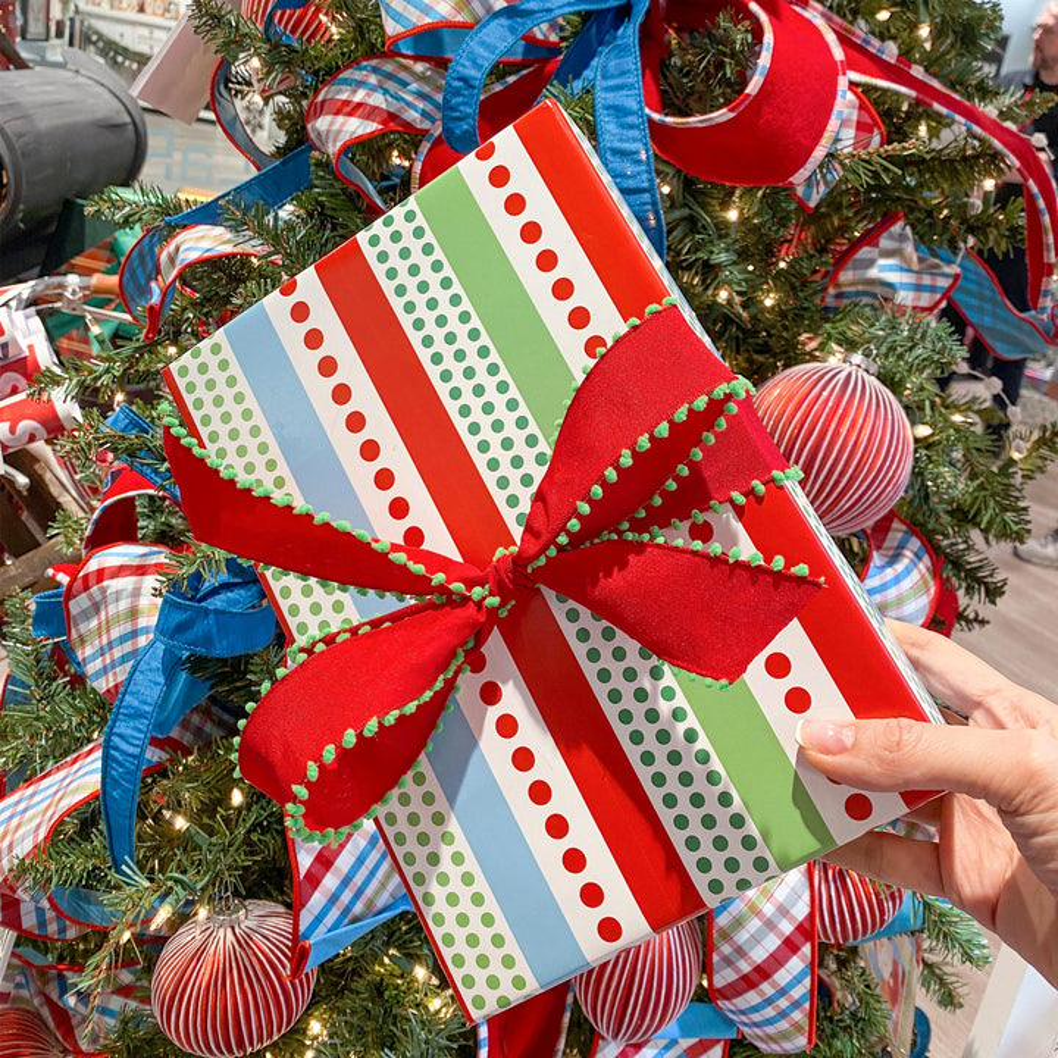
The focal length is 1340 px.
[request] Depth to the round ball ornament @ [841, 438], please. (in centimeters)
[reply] Roughly 73.3 cm.
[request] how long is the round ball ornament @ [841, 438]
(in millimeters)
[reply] Roughly 95 mm.
